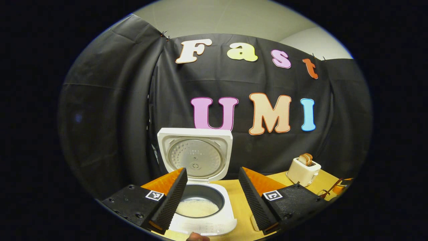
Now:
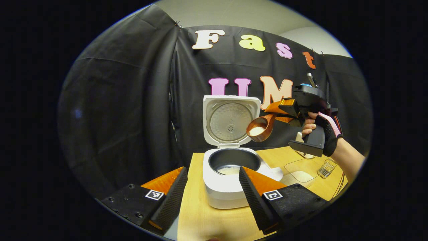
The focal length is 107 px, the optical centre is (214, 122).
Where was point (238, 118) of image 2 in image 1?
[203, 156]
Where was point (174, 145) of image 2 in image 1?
[154, 166]
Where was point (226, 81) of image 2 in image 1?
[209, 101]
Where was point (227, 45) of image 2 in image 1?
[213, 57]
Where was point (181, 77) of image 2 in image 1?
[160, 96]
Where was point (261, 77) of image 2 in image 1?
[251, 95]
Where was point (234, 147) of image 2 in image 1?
[203, 182]
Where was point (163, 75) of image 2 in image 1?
[140, 94]
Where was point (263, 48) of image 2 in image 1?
[255, 57]
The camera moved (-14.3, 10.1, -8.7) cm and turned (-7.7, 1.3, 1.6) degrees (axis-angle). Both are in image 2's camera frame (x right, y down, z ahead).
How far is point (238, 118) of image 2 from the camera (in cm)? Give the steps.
Same point in image 1: (203, 156)
Lens distortion: too large to triangulate
Estimated depth ≈ 43.7 cm
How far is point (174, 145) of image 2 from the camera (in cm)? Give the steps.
Same point in image 1: (154, 166)
Lens distortion: too large to triangulate
Estimated depth ≈ 76.7 cm
